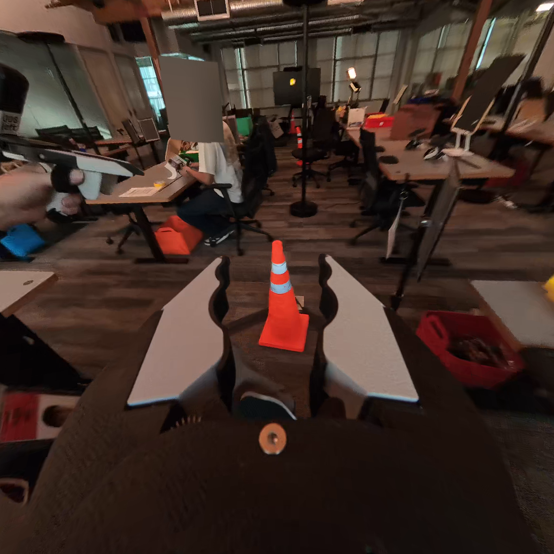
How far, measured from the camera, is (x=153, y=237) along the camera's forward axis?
220.7 cm

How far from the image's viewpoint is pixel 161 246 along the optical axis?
8.016 ft

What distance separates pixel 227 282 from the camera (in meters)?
0.125

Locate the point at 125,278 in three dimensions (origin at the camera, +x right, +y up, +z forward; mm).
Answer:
(-1450, -15, 2218)

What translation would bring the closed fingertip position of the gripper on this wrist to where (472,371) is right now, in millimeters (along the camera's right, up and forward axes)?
(924, -459, 942)

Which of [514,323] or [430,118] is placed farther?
[430,118]

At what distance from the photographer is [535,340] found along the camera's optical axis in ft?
2.063

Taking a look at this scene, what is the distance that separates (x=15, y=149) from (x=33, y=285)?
0.945 meters

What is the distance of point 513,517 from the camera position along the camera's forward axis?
0.043 metres

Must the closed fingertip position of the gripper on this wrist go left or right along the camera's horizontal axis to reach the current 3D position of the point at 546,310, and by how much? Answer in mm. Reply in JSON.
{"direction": "right", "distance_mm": 825}

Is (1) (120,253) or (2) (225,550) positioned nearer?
(2) (225,550)

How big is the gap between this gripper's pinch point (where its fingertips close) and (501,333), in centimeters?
86.2

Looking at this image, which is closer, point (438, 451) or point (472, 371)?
point (438, 451)

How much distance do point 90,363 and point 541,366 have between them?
210.3cm

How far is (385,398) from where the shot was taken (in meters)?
0.062

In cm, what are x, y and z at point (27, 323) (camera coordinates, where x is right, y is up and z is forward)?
(-196.6, -36.8, 183.4)

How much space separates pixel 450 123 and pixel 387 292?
4073 millimetres

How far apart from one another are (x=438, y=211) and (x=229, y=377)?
0.861 m

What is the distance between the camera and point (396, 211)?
6.964 ft

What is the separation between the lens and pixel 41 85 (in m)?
4.314

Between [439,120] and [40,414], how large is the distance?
244.13 inches

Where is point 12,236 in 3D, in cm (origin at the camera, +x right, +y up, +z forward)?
(-289.4, 44.7, 254.7)

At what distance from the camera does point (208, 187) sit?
6.693 ft

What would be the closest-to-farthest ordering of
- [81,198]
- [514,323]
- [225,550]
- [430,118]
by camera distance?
[225,550] < [81,198] < [514,323] < [430,118]

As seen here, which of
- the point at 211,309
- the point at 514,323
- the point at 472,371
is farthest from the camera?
the point at 472,371

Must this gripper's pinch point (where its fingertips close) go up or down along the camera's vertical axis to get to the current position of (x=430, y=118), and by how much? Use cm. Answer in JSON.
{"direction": "up", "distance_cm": 160.1}

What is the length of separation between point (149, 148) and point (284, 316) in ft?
16.298
